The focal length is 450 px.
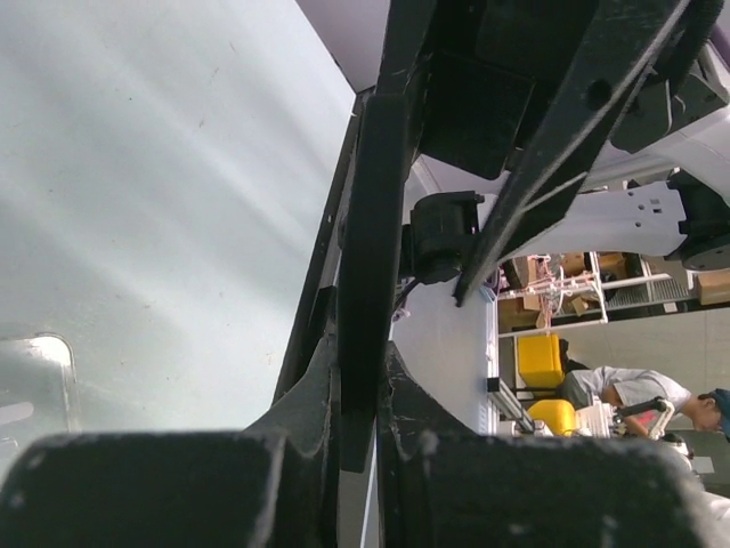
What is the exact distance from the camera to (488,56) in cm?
16.7

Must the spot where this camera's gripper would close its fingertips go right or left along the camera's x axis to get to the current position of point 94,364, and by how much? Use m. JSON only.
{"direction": "left", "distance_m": 0.159}

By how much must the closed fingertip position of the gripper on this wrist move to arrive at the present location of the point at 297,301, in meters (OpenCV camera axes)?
(-0.067, 0.006, 0.280)

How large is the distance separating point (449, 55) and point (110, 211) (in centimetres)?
23.2

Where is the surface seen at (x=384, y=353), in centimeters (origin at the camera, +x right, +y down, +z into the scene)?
(0.3, 1.7, 9.7)

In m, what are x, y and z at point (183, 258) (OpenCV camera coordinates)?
(-0.137, -0.014, 0.326)

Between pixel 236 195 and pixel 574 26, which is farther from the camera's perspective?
pixel 236 195

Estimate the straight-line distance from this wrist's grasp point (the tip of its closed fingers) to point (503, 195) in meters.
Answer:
0.07

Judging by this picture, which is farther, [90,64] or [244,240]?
[244,240]

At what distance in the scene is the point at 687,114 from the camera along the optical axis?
263 millimetres

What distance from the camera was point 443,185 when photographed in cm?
82.8

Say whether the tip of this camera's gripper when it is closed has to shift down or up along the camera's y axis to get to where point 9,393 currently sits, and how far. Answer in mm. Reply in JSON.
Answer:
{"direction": "down", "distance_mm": 40}

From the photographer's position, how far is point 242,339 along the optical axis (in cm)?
36.1

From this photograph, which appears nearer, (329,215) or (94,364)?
(94,364)

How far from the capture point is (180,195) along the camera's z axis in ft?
1.10

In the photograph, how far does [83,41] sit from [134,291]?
6.63 inches

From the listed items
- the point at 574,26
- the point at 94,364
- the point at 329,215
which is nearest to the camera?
the point at 574,26

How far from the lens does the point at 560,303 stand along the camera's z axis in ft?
8.17

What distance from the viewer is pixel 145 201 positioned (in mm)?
308

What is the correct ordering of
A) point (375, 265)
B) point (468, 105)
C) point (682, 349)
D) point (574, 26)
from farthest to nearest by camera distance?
point (682, 349) > point (468, 105) > point (574, 26) > point (375, 265)

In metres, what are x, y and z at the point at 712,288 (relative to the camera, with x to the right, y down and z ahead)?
(2.087, 0.066, 2.680)

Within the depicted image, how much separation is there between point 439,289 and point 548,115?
60.8 centimetres

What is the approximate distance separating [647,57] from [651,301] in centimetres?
321.8

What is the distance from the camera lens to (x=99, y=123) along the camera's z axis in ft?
0.95

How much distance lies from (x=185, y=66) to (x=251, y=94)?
0.08 metres

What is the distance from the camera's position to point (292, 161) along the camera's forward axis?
0.47 m

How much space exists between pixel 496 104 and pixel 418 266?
11.80 inches
